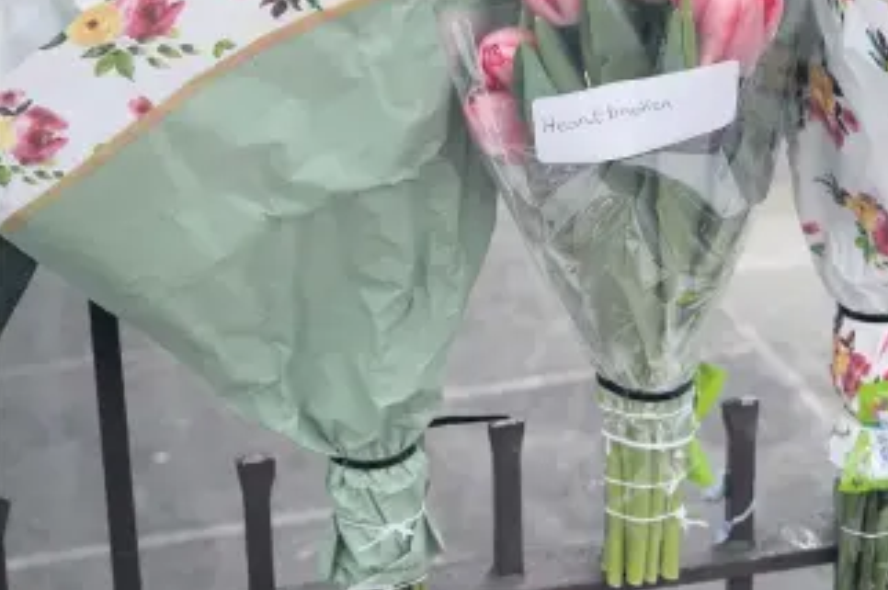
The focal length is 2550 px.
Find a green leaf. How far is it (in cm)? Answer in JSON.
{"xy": [608, 31], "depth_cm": 134.0}
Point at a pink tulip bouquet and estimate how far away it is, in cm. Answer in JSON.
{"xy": [635, 164], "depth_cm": 136.7}
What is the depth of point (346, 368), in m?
1.42
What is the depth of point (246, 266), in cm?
137.1
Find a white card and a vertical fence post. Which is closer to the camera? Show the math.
White card: at (635, 114), depth ≈ 133.4 cm
Vertical fence post: at (743, 536), depth ≈ 159.2 cm
Compare the depths: 133.4 < 159.2
Closer to the camera: white card
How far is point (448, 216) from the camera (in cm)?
141.2
